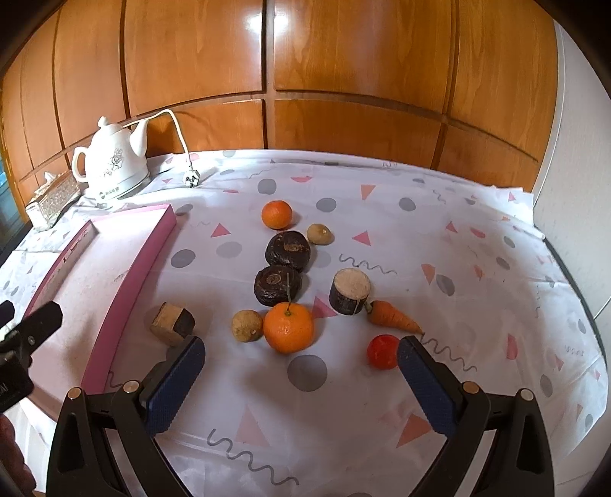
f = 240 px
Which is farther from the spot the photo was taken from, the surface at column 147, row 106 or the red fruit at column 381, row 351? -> surface at column 147, row 106
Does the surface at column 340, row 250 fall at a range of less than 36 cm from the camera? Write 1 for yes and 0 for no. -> 1
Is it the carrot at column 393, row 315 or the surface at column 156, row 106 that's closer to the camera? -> carrot at column 393, row 315
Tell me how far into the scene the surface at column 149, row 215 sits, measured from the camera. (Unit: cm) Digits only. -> 29.0
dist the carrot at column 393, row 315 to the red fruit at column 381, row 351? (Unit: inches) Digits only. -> 1.7
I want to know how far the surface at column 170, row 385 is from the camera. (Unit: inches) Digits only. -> 2.7
